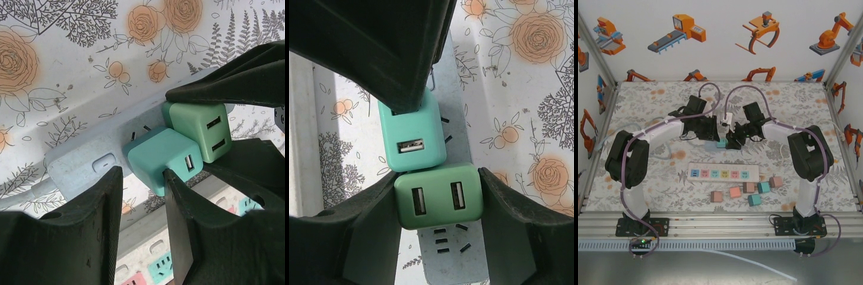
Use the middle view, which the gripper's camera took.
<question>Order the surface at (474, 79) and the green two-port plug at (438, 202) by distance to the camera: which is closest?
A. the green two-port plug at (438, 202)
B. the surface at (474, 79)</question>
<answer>A</answer>
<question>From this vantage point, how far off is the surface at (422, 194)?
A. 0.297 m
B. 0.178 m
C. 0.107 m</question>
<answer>C</answer>
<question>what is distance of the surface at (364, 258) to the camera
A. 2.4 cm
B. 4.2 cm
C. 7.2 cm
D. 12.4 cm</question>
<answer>C</answer>
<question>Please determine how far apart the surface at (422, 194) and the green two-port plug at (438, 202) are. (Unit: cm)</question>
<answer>0.8 cm</answer>
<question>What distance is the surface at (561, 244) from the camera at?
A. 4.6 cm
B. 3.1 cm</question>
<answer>A</answer>
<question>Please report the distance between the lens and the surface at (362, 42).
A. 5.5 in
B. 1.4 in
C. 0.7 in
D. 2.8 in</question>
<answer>D</answer>
